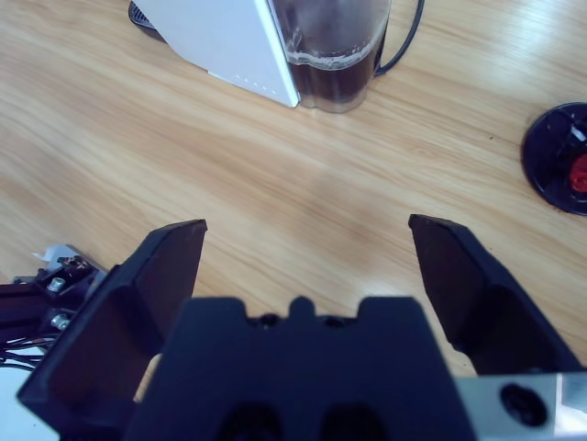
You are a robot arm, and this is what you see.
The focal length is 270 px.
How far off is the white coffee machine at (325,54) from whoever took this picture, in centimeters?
approx. 22 cm
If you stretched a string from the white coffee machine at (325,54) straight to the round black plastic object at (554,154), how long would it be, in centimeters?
approx. 23 cm
